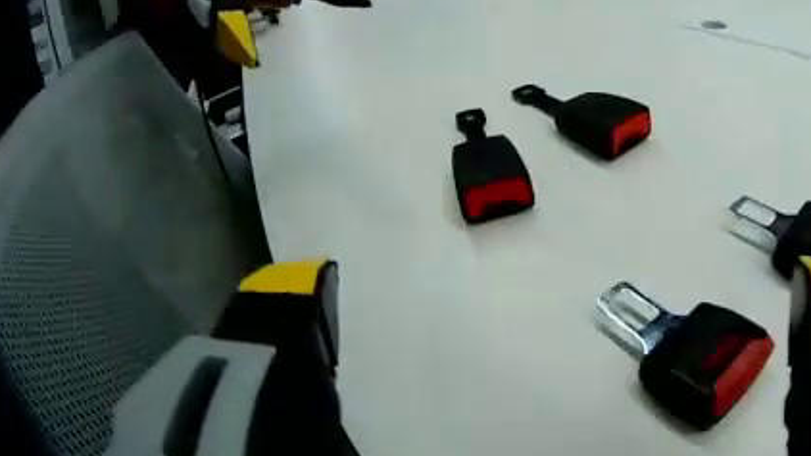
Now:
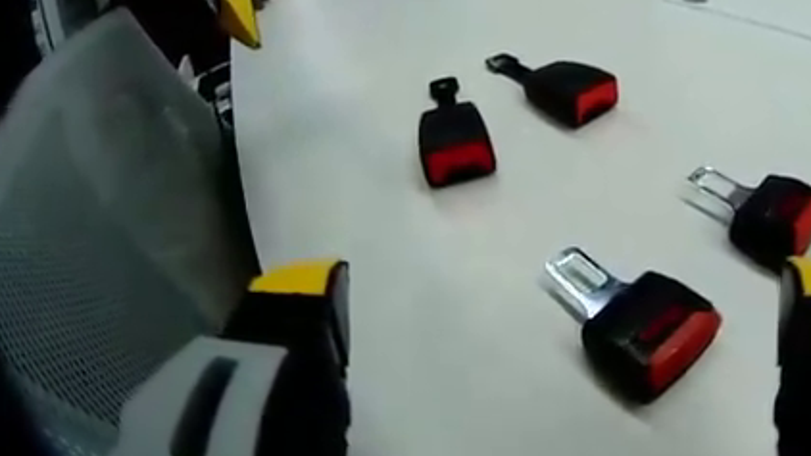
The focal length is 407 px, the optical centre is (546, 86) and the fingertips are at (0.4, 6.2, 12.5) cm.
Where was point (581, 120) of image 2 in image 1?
[616, 152]
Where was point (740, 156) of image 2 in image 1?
[774, 183]
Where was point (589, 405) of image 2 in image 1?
[643, 433]
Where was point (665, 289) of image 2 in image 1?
[721, 320]
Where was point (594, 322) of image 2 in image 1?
[651, 357]
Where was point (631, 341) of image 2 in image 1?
[689, 373]
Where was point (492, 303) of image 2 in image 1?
[538, 337]
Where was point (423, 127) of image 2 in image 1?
[456, 162]
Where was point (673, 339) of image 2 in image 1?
[732, 368]
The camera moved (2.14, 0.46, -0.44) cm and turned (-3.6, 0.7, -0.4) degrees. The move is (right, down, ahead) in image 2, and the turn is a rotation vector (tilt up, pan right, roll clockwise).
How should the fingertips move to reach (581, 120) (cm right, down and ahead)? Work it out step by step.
In image 1: (616, 152)
Lens distortion: small
Corrected for the turn = (616, 152) rotated by (3.6, -0.7, 0.4) degrees = (610, 126)
Parallax in x = 610 − 581 = 29 px
Pixels from centre = 610 − 546 = 64 px
Depth = (focal length × move right − pixels from centre × move ahead) ÷ parallax = (407 × 2.14 − 64 × (-0.44)) ÷ 29 = (870.98 − (-28.16)) ÷ 29 = 899.14 ÷ 29 = 31.0 cm
Right of the camera = (x − centre x) × depth ÷ focal length = (581 − 546) × 31.0 ÷ 407 = 2.7 cm
Down from the camera = (y − centre y) × depth ÷ focal length = (120 − 86) × 31.0 ÷ 407 = 2.6 cm
Offset = (right, down, depth) − fingertips = (2.7, 2.6, 31.0) − (0.4, 6.2, 12.5) = (2.3, -3.6, 18.5) cm
Would closing now pinch that exact spot? no
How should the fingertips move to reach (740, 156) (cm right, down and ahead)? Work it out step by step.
In image 1: (774, 183)
Lens distortion: too large to triangulate
Depth by eye ≈ 26.2 cm
Right of the camera ≈ 13.8 cm
Down from the camera ≈ 5.0 cm
Offset = (right, down, depth) − fingertips = (13.8, 5.0, 26.2) − (0.4, 6.2, 12.5) = (13.4, -1.2, 13.7) cm
Would closing now pinch that exact spot? no
